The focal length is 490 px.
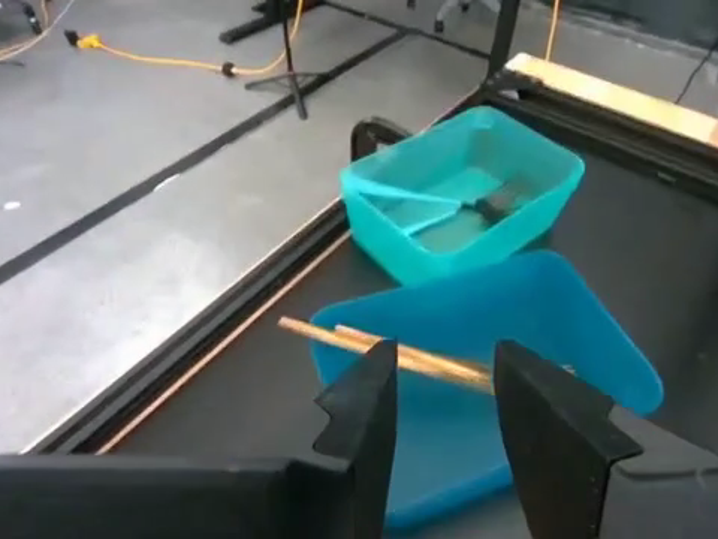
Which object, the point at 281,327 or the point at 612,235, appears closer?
the point at 281,327

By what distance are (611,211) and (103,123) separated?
6.951ft

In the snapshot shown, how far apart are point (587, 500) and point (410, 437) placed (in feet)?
0.871

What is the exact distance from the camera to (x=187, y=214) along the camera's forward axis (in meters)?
1.683

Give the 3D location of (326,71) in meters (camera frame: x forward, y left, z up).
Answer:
(2.351, 0.150, 0.951)

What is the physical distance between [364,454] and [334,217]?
37.8 centimetres

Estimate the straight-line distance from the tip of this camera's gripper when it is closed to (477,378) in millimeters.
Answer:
214

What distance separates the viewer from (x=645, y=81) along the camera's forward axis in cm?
237.7

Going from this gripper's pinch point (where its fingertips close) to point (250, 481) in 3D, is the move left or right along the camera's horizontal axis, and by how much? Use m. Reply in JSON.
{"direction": "left", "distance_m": 0.027}

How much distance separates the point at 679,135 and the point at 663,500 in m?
0.605

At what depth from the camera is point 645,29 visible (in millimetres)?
2857

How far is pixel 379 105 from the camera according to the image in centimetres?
214.6

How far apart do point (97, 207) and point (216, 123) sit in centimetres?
59.5

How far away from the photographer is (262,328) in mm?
376

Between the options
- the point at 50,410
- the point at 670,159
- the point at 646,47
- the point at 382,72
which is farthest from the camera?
the point at 646,47

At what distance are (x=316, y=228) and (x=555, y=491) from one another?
365 millimetres

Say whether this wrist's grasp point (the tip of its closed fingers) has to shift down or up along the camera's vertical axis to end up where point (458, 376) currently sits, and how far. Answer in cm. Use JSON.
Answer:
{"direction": "down", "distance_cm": 4.8}

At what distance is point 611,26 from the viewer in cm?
283.4

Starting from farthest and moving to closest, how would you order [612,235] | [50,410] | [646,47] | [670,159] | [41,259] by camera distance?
1. [646,47]
2. [41,259]
3. [50,410]
4. [670,159]
5. [612,235]

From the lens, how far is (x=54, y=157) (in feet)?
6.249

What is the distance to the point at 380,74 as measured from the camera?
2.339 metres

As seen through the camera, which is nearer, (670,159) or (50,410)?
(670,159)

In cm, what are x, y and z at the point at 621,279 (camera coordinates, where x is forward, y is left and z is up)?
(40.0, -22.7, -0.8)

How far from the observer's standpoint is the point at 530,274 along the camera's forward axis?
345mm

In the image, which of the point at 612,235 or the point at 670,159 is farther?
the point at 670,159

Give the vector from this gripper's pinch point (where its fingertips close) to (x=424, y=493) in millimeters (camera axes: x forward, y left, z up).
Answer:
(183, -21, -117)

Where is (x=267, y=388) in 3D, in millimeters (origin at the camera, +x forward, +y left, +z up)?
(343, 63, -83)
